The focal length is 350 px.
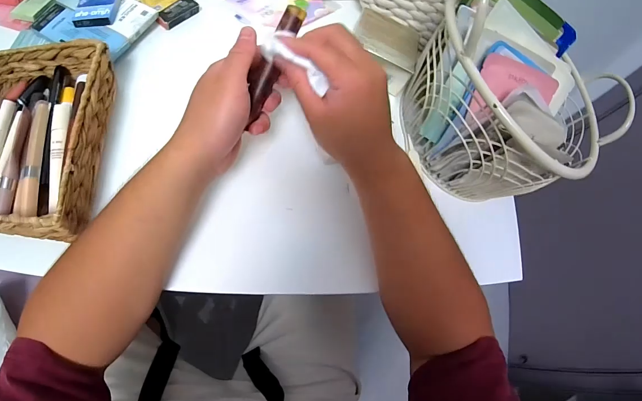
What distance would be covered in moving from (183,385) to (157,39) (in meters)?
0.462

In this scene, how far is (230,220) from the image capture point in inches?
12.91

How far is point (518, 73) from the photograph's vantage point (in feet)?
1.035

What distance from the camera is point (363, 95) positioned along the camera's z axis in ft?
0.801

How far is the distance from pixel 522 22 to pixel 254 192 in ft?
1.138

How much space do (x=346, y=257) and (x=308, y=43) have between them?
21.0cm

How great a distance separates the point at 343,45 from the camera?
24.7 centimetres

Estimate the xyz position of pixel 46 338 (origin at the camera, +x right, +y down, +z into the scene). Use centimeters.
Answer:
(-20.2, 10.8, 18.6)

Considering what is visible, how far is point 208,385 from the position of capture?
42.0cm

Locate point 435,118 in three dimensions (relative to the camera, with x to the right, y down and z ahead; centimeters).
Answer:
(12.4, -8.6, 34.8)

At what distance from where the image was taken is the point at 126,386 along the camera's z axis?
1.208ft

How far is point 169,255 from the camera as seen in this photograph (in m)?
0.259

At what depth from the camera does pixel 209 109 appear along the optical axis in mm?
230

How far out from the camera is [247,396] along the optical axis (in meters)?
0.409

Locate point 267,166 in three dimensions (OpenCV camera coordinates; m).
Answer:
(-0.053, -0.034, 0.343)

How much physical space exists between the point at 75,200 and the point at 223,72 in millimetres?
165
